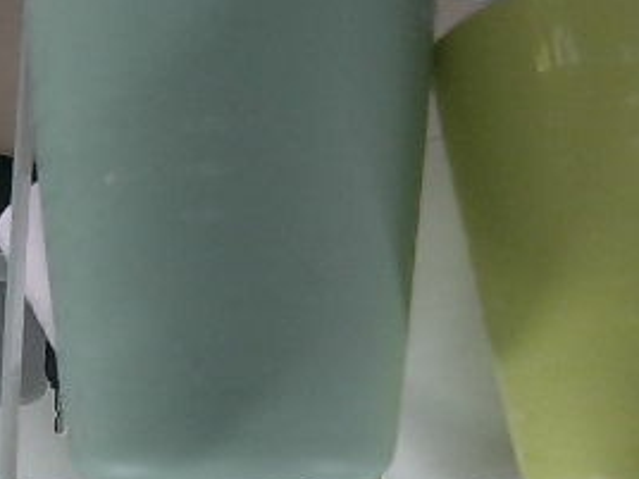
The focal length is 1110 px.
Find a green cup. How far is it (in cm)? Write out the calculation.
Pixel: (230, 84)
Opposite edges: (46, 215), (416, 215)
Size in pixels = 416 - 46 = 370 px
True size ≈ 6.1 cm
Depth = focal length * true size / size in pixels = 1110 * 6.1 / 370 = 18.3 cm
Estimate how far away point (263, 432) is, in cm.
16.6
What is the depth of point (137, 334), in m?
0.172
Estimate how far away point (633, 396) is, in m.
0.174
